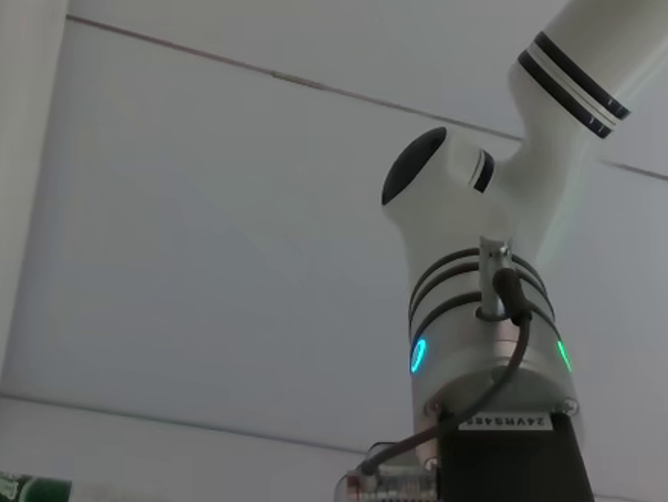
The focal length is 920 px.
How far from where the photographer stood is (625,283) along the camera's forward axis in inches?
34.48

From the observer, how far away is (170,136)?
78.3cm

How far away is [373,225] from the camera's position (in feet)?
2.73

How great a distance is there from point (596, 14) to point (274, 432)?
1.982 feet

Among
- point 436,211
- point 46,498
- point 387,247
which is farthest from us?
point 387,247

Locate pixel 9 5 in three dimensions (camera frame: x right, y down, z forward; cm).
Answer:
(-16.4, -12.5, 48.2)

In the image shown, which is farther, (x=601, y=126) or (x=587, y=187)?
(x=587, y=187)

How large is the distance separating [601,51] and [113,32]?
440mm

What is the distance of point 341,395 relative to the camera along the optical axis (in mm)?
913

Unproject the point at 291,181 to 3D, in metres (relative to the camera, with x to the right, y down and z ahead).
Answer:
(-0.037, -0.061, 0.807)

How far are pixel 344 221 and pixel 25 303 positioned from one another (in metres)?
0.29

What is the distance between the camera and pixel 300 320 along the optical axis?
87.2 centimetres

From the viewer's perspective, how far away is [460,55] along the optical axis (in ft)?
2.51

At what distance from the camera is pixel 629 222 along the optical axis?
0.85m

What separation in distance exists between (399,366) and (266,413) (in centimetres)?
13.9

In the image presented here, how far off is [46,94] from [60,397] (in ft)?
1.04

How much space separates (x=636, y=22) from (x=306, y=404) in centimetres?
58.2

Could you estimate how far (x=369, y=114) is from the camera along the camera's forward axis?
2.572ft

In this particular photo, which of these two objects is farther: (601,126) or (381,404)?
(381,404)

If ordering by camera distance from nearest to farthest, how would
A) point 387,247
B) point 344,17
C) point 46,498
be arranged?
point 46,498, point 344,17, point 387,247

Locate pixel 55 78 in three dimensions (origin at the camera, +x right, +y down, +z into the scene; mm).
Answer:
(-222, -138, 756)

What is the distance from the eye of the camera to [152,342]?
0.87 m

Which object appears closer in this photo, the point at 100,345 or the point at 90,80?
the point at 90,80
